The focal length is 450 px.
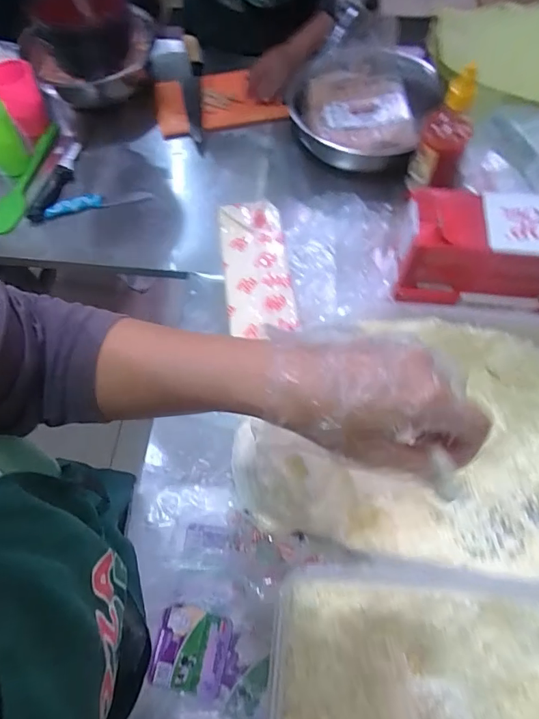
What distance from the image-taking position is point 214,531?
54.3cm

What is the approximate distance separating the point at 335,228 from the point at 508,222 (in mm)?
260

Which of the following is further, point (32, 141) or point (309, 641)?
point (32, 141)

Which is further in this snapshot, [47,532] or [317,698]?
[317,698]

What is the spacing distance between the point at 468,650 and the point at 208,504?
0.995ft

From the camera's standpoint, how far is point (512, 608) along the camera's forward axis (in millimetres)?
434

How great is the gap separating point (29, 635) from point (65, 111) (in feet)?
3.205

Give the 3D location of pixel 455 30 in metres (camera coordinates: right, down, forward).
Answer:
(0.330, -0.591, 0.828)

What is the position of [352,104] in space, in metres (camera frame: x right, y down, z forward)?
(0.145, -0.452, 0.809)

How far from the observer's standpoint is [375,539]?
1.555ft

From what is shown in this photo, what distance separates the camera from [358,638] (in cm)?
39.9

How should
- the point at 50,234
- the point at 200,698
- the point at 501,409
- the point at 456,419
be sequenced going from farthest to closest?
the point at 50,234
the point at 501,409
the point at 200,698
the point at 456,419

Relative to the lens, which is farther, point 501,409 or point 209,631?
point 501,409

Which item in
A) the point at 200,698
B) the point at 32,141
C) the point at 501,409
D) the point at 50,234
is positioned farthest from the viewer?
the point at 32,141

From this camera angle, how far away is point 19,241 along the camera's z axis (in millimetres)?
729

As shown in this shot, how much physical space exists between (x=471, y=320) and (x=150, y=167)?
59.7 centimetres

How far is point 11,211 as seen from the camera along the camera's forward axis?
770mm

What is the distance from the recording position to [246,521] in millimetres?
533

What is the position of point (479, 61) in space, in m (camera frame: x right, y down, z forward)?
(0.385, -0.550, 0.854)

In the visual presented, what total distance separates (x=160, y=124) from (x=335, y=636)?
2.873 ft

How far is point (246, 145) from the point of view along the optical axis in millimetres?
833

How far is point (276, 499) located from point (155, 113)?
79.4cm

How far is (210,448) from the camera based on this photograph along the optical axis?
0.593 m
